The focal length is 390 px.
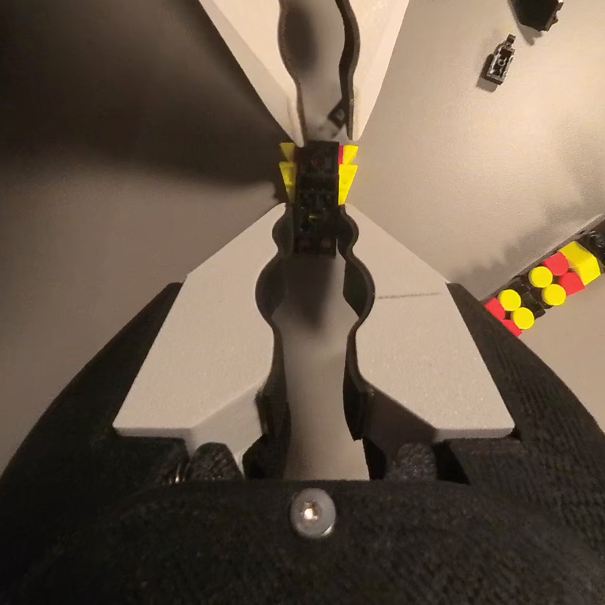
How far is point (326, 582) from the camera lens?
0.05 meters

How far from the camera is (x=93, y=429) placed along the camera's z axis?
70mm

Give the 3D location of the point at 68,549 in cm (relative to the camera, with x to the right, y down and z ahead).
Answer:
(-2.8, 2.9, 5.4)

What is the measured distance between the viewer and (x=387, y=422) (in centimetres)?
7.3

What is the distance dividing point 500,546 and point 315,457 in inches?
4.42

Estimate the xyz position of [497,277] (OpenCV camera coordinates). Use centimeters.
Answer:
(8.0, -1.2, 15.6)

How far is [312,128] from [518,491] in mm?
145

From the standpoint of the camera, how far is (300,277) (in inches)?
6.25

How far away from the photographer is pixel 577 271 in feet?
0.47

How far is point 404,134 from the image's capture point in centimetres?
15.6

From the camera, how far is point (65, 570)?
52 mm

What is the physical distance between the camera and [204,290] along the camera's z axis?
9.5 cm

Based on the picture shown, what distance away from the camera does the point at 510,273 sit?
0.15 metres

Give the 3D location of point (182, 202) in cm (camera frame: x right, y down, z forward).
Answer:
(-5.0, -4.4, 16.0)
